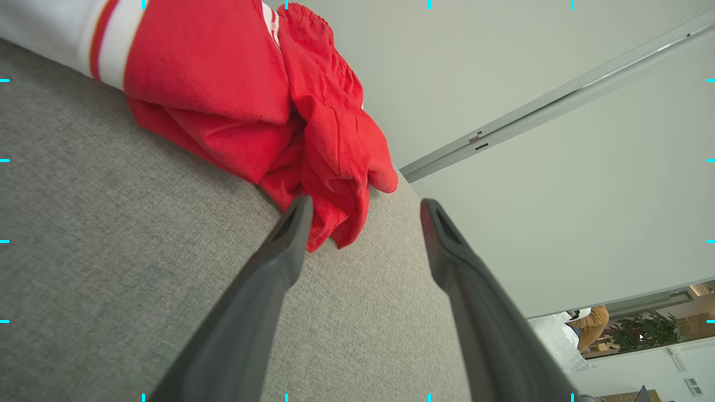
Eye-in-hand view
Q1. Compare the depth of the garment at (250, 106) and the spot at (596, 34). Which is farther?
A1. The spot at (596, 34).

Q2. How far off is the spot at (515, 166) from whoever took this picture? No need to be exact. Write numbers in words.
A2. Seventy-one centimetres.

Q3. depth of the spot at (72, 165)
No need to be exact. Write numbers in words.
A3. Eleven centimetres.

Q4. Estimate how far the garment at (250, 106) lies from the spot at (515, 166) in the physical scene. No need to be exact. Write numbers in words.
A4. Seventy-four centimetres.

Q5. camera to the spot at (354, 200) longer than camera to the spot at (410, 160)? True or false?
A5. False.

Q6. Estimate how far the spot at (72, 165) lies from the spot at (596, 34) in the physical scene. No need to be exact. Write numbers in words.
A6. Seventy-three centimetres.

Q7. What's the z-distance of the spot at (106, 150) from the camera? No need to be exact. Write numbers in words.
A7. Thirteen centimetres.

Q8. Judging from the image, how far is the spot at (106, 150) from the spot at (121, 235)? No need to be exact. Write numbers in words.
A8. Four centimetres.

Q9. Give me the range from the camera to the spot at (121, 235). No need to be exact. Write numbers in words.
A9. Twelve centimetres.

